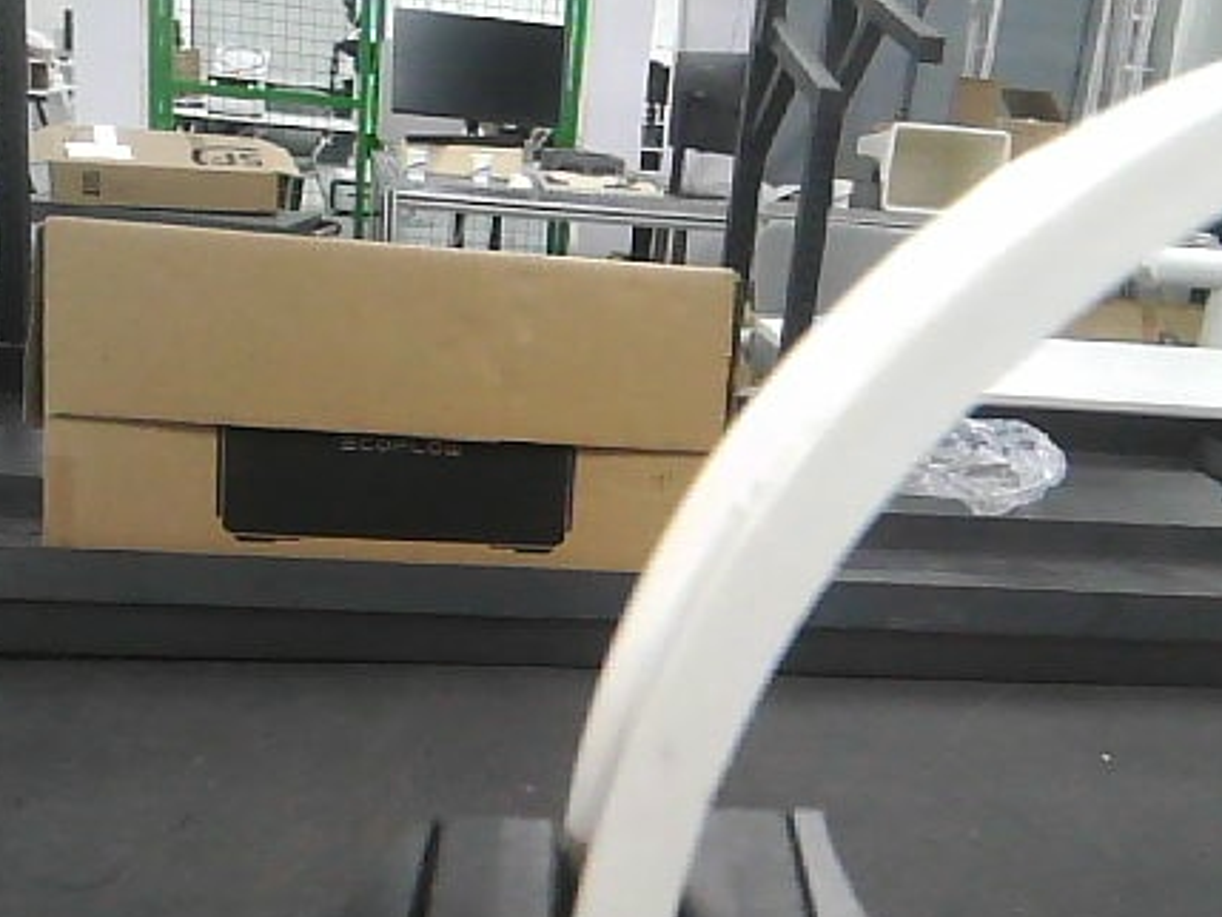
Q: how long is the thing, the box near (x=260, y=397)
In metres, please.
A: 0.445
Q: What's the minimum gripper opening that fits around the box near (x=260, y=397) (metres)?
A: 0.213
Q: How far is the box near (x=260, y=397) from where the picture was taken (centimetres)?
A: 92.2
